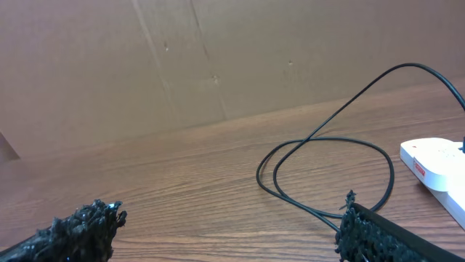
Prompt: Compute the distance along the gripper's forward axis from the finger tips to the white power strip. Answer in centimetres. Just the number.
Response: 17.9

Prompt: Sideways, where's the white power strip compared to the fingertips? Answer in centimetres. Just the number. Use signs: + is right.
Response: 24.8

